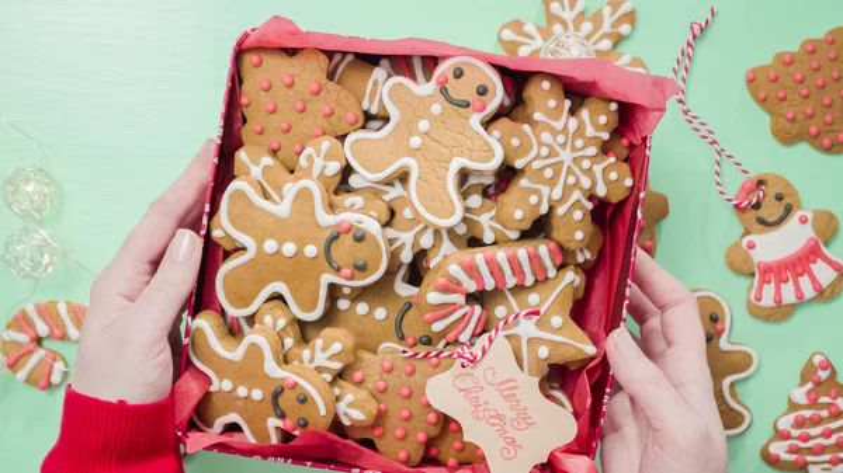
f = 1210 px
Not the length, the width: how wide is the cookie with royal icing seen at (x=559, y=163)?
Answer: 0.064 m
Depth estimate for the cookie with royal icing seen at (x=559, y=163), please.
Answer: 0.650 m
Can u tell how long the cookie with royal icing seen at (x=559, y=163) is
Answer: 0.090 m
